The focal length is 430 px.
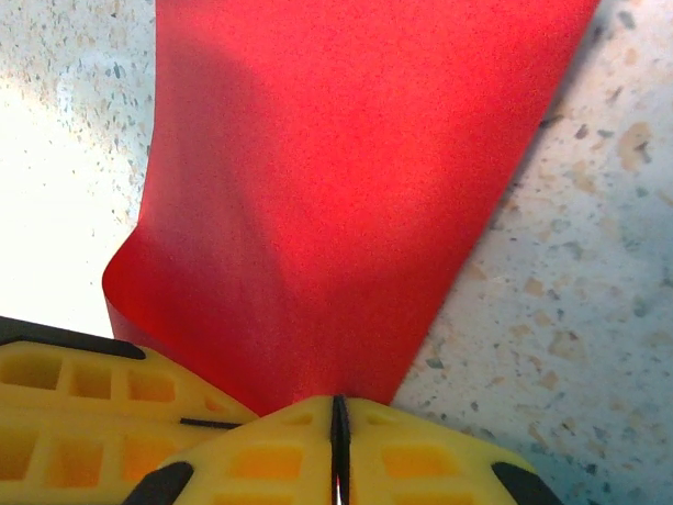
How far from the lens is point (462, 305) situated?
0.074 m

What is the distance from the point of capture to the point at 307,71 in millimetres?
85

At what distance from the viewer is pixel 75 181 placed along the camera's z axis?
16.5 cm

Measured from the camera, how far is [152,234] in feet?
0.431

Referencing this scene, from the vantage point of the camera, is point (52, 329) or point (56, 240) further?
point (56, 240)

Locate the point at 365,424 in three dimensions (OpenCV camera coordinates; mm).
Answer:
(5, 30, 75)

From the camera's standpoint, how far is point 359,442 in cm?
6.8

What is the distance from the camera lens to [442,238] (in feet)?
0.242

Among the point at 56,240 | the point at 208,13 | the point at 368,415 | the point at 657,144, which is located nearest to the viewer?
the point at 657,144

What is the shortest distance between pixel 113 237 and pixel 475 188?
0.130m

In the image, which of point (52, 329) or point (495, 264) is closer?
point (495, 264)

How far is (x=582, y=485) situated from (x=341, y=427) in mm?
39

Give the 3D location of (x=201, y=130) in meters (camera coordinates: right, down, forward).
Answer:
(-0.034, -0.031, 0.108)

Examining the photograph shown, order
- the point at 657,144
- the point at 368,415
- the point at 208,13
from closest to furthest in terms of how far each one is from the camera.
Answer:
the point at 657,144 → the point at 368,415 → the point at 208,13

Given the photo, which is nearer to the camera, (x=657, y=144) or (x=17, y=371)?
(x=657, y=144)

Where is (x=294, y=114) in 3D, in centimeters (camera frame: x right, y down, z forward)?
(-0.9, -2.8, 8.9)

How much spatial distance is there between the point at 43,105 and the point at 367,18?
16.1cm

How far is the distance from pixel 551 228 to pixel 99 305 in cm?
16.3

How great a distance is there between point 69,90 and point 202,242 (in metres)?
0.094

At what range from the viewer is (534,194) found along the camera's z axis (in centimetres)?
6.5

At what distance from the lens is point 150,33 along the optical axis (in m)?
0.120

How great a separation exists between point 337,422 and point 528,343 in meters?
0.037

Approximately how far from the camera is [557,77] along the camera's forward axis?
2.37 inches
